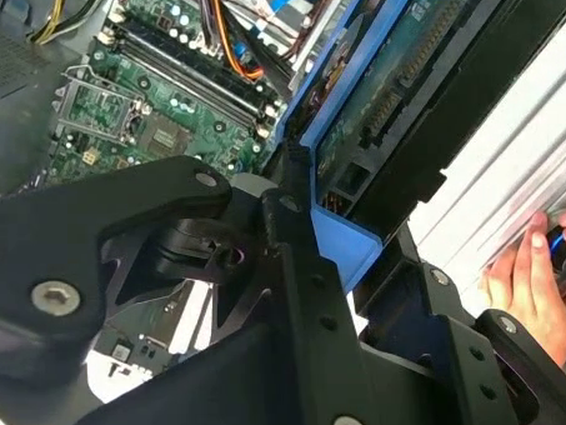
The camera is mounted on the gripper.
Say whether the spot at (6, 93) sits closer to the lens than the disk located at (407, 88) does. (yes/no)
No.
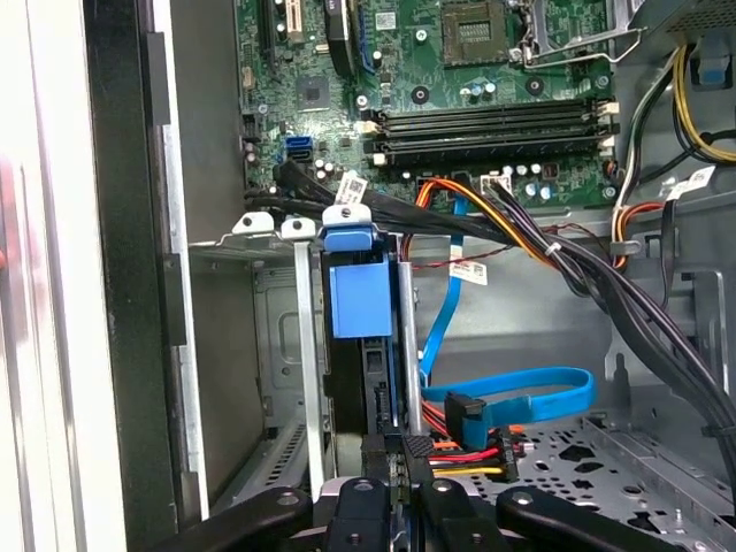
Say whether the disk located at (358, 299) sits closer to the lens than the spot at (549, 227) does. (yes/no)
Yes.
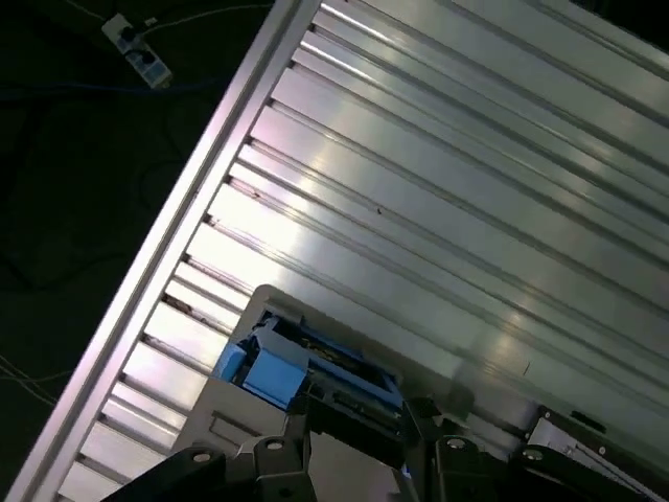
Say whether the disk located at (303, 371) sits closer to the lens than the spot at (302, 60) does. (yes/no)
Yes.
